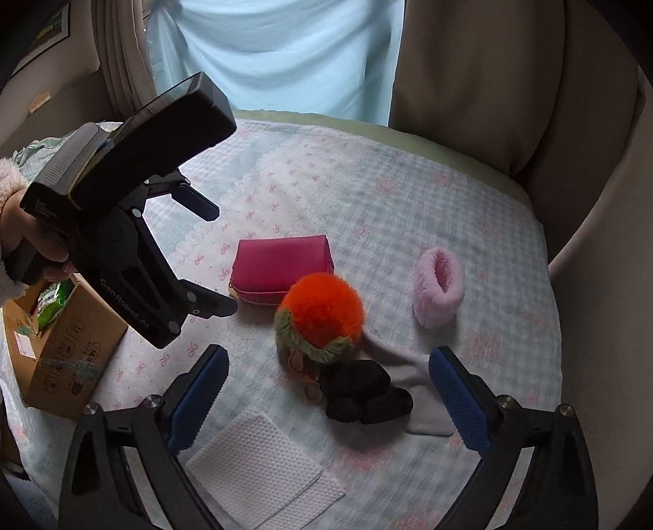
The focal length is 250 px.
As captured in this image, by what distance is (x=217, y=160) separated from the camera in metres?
0.43

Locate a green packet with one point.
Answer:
[51, 304]

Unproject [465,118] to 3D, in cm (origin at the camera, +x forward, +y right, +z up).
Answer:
(40.9, 31.1, 35.9)

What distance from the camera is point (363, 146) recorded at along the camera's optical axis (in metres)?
0.43

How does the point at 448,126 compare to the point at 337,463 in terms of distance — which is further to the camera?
the point at 448,126

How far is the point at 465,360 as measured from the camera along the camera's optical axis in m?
0.21

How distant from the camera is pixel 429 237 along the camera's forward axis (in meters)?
0.30

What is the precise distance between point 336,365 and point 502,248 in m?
0.29

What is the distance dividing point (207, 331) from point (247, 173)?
0.28 m

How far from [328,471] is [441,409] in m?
0.11

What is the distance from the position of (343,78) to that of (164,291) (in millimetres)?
850

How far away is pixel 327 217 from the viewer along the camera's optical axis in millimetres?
326

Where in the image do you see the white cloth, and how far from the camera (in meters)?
(265, 477), 0.158 meters

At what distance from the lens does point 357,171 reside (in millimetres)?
385

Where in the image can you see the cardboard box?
(69, 351)

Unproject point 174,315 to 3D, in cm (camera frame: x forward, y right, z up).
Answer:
(11.7, -8.3, -2.0)

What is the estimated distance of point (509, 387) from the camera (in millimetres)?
190

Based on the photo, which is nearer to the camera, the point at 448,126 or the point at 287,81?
the point at 448,126

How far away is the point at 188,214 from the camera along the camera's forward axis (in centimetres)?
34.1

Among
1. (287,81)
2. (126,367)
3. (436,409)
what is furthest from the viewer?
(287,81)
